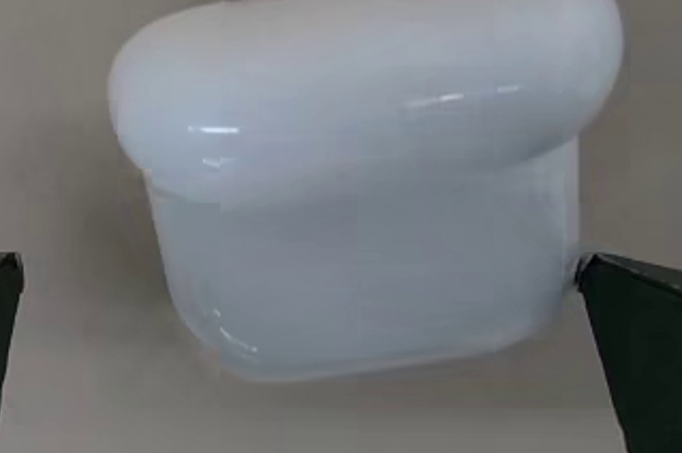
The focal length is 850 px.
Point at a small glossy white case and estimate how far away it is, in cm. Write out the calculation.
Position in the image: (355, 150)
Endpoints: (155, 212), (576, 137)
Size in pixels = sqrt((576 - 155)**2 + (212 - 137)**2) = 428 px
True size ~ 4.2 cm
Distance = focal length * true size / size in pixels = 850 * 4.2 / 428 = 8.3 cm
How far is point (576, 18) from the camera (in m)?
0.07
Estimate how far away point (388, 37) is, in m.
0.07
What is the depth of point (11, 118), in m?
0.10
